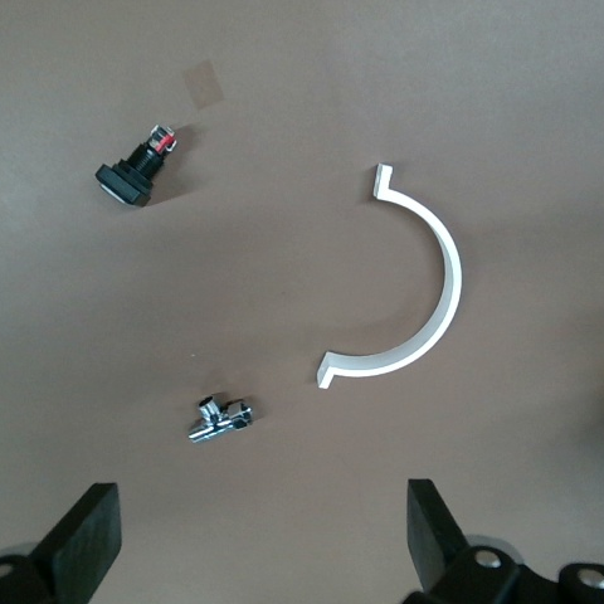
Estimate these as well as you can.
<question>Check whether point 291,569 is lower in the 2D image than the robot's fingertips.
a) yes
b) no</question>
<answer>a) yes</answer>
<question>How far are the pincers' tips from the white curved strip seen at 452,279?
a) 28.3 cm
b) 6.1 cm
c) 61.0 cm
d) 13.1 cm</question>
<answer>a) 28.3 cm</answer>
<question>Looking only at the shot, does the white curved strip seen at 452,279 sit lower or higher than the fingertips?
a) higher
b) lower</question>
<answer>a) higher</answer>
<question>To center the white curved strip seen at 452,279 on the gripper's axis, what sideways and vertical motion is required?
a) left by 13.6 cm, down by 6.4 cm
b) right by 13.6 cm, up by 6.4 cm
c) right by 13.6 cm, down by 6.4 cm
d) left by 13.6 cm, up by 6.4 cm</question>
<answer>b) right by 13.6 cm, up by 6.4 cm</answer>
